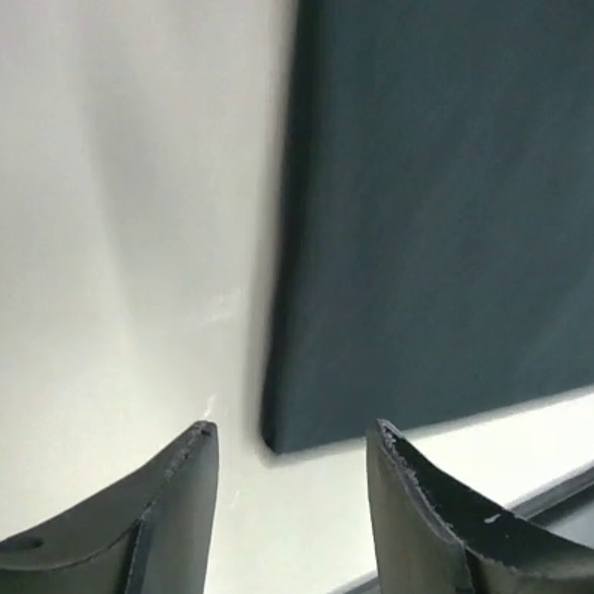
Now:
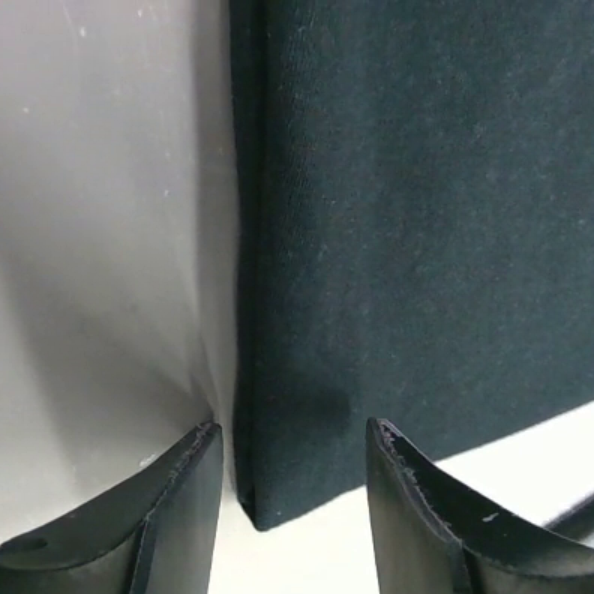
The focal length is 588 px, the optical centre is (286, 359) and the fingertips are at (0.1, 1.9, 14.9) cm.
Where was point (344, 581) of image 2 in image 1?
[343, 519]
